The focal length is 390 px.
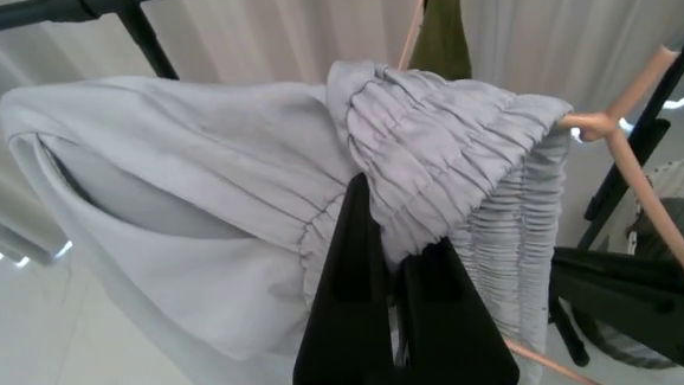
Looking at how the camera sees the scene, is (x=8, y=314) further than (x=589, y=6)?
Yes

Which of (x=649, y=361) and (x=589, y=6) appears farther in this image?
(x=589, y=6)

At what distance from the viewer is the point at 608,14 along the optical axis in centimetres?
123.6

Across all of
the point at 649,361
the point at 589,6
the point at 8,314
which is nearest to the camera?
the point at 649,361

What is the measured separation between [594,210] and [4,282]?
2.168 meters

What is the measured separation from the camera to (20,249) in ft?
5.101

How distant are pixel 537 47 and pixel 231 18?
1.008 meters

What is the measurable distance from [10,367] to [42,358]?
118 mm

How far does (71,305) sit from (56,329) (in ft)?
0.321

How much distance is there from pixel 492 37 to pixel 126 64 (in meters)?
1.152

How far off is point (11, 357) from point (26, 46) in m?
1.122

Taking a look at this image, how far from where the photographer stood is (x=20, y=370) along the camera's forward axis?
54.45 inches

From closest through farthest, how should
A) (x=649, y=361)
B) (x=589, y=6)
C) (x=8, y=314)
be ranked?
(x=649, y=361), (x=589, y=6), (x=8, y=314)

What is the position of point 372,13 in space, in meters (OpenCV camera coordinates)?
(0.091, -0.541, 1.157)

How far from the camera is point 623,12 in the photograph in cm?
123.1

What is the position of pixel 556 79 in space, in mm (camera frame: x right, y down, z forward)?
(810, -424, 1427)

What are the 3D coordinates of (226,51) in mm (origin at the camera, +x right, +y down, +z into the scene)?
(-360, -440, 1200)

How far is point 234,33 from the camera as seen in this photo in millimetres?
1157

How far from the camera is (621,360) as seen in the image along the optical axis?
3.433 feet

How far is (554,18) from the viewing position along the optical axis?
121.2 centimetres

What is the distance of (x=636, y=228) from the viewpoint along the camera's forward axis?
807 mm

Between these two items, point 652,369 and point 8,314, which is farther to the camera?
point 8,314

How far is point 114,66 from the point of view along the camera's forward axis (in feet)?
3.838
